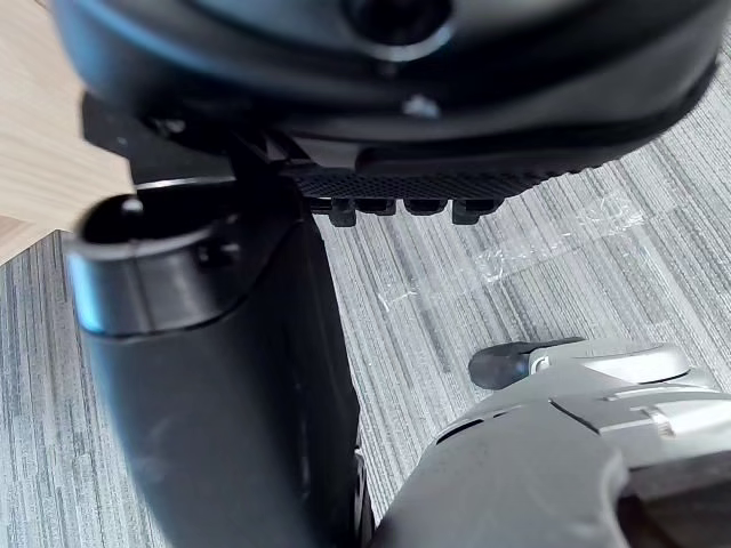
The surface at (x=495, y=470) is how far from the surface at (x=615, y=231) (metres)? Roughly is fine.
0.61 metres.
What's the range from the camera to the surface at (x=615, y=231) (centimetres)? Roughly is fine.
56 centimetres.
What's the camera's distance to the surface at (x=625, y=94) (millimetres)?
62 millimetres.
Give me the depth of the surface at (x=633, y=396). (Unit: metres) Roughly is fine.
0.10 metres.
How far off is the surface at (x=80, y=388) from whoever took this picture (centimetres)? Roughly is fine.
86 centimetres.
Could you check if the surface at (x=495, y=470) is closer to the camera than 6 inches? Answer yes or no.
Yes.
